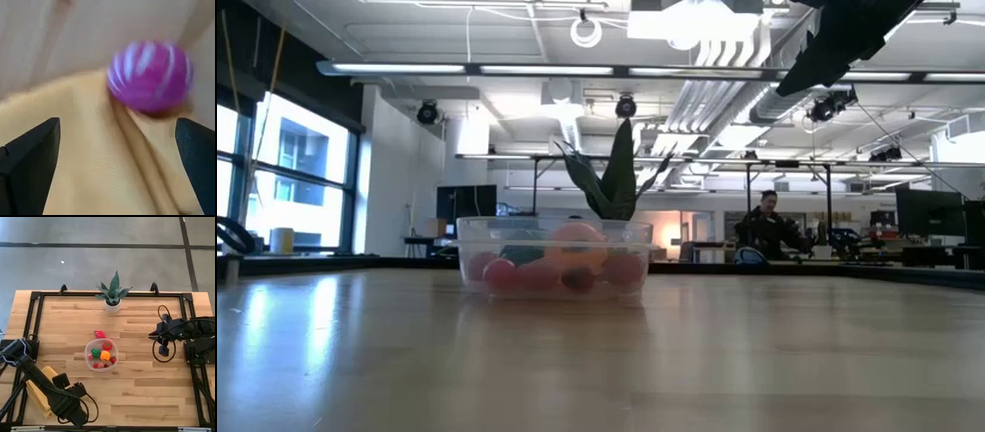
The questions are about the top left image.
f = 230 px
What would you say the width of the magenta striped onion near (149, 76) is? 0.056 metres
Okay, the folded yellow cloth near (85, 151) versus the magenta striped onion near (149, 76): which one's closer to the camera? the magenta striped onion
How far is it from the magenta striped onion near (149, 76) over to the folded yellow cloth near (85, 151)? 0.086 metres
